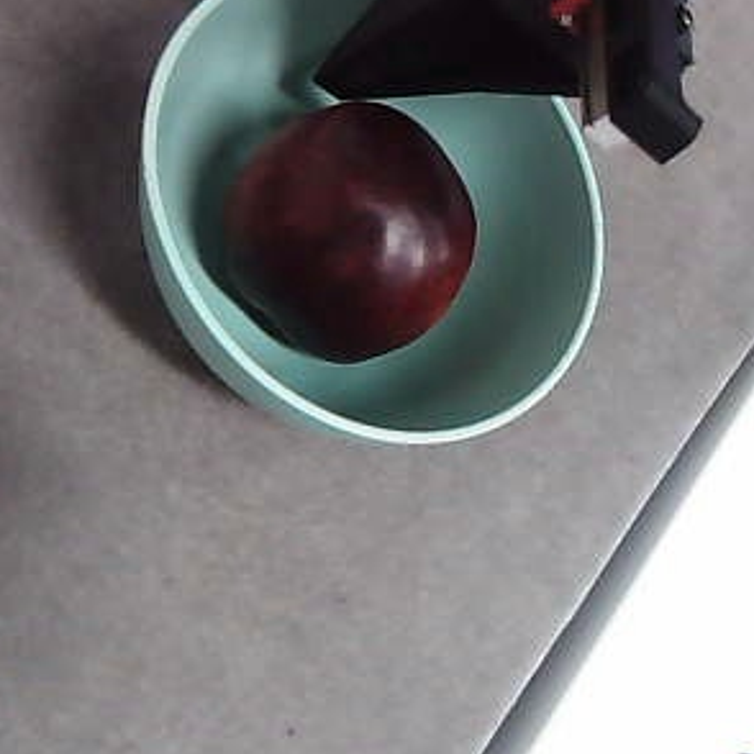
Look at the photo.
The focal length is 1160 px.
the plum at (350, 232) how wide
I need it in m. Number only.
0.060
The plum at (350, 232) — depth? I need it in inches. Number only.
10.7
